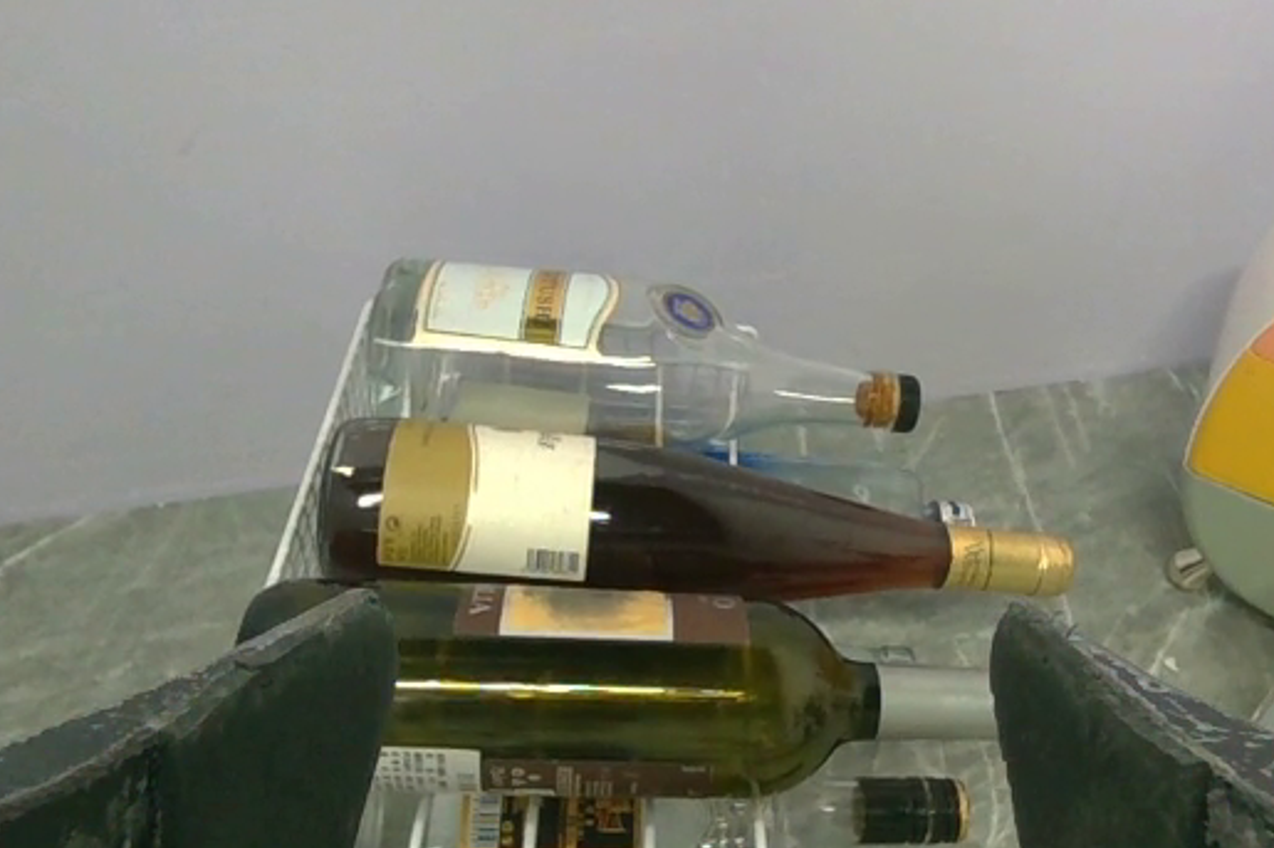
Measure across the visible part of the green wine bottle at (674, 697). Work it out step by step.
Physical size ≈ 7.0 cm
Opposite edges: (671, 795), (678, 597)
Size in pixels = sqrt((678 - 671)^2 + (795 - 597)^2) = 198 px
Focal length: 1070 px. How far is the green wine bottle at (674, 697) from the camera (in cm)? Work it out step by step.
Depth = focal length * physical size / size in pixels = 1070 * 7.0 / 198 = 37.8 cm
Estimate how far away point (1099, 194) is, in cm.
70.0
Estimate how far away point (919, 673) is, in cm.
40.1
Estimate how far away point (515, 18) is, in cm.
51.9
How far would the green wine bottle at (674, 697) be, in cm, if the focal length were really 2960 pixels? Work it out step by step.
Depth = focal length * physical size / size in pixels = 2960 * 7.0 / 198 = 104.6 cm
